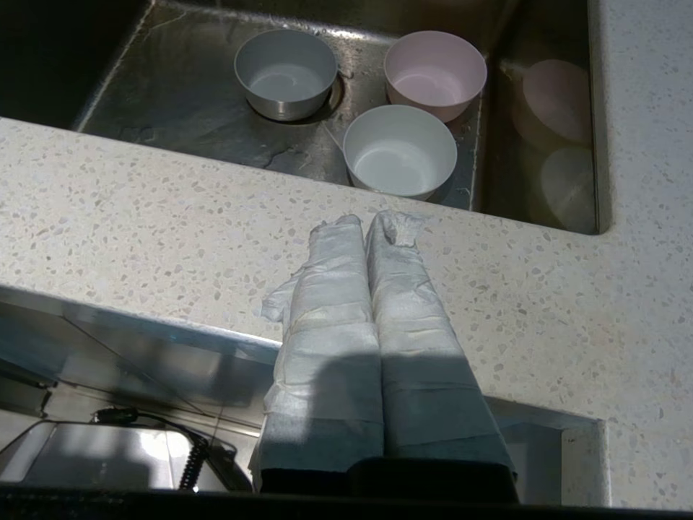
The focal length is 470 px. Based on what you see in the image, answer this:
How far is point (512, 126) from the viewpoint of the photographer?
480 mm

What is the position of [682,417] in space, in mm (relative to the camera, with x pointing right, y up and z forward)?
(152, -72, 218)

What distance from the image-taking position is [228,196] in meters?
0.25

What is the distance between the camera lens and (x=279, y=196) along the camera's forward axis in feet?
0.84

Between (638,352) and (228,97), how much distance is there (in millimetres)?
535

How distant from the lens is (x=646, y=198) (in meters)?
0.27

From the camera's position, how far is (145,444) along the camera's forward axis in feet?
2.39

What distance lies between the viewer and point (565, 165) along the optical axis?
33.9 centimetres

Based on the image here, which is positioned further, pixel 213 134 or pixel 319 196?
pixel 213 134

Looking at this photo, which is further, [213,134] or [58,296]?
[213,134]

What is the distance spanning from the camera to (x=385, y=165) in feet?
1.79

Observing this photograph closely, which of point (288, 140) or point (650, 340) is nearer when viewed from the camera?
point (650, 340)

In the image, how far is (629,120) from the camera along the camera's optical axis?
0.982ft

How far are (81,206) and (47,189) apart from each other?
0.02m

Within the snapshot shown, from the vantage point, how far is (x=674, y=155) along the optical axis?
0.29m

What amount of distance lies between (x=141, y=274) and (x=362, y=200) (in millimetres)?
124

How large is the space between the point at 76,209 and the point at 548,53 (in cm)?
40.5

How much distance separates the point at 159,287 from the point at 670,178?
293 mm

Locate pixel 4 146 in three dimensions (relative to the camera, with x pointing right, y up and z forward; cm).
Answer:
(-19.9, 6.6, 25.6)

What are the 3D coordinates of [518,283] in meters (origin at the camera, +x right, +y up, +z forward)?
(0.088, -0.012, 0.244)

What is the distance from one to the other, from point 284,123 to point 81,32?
0.884ft
